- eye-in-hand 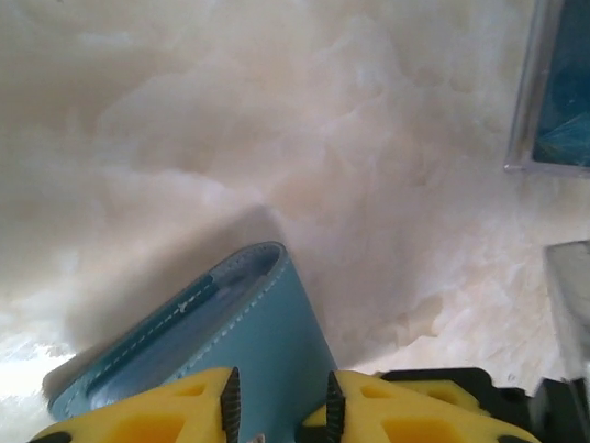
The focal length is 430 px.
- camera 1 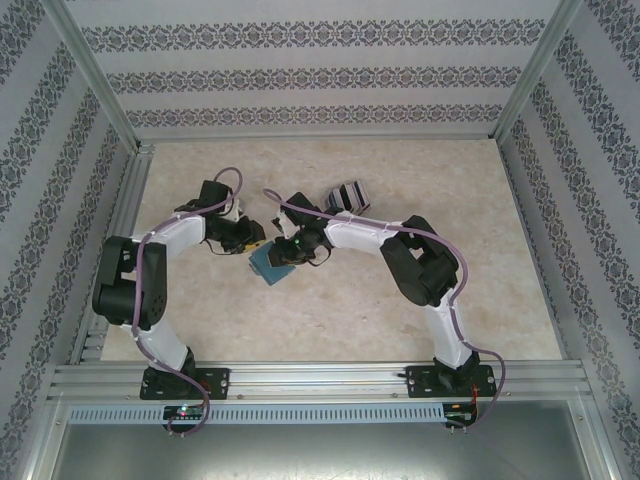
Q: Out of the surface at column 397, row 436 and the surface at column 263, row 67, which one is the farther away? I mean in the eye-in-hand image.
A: the surface at column 263, row 67
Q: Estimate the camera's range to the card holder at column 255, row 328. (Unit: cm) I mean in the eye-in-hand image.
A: roughly 12.9 centimetres
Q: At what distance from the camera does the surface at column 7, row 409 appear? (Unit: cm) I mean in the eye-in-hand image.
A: roughly 11.0 centimetres
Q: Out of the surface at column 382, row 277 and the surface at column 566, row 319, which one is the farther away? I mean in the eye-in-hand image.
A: the surface at column 382, row 277
